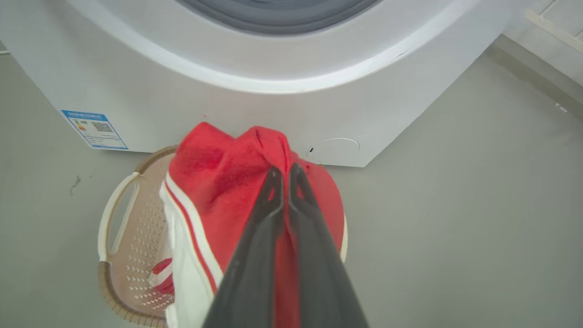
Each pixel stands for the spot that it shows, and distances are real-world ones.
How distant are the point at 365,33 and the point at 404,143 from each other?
0.49 metres

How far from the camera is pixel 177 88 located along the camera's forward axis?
0.33m

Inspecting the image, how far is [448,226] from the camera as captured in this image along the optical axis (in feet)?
1.87

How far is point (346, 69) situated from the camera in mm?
331

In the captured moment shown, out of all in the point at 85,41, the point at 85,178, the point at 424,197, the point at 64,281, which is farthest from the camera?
the point at 424,197

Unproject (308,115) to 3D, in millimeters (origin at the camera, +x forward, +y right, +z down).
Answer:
(392, 32, -76)

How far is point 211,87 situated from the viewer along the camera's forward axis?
331 millimetres

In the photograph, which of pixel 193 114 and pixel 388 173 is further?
pixel 388 173

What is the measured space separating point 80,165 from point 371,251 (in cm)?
64.8

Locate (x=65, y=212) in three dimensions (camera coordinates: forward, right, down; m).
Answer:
(0.410, -0.428, 0.103)

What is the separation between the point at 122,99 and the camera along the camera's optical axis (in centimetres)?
34.2

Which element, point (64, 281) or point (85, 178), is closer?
point (64, 281)

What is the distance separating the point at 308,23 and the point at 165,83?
0.21m

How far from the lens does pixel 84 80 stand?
30.8 cm

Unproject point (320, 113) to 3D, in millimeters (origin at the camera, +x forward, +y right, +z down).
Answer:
(391, 54, -78)

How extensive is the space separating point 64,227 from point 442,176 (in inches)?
35.90

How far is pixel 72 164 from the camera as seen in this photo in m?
0.45

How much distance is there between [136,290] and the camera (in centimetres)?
29.9

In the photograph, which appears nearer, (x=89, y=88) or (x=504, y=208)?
(x=89, y=88)

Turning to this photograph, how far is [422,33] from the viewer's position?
281 millimetres

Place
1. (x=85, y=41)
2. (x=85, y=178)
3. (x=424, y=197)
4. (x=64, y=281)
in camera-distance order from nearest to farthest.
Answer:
(x=85, y=41), (x=64, y=281), (x=85, y=178), (x=424, y=197)

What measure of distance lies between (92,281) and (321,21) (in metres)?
0.54

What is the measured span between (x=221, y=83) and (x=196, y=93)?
44 mm
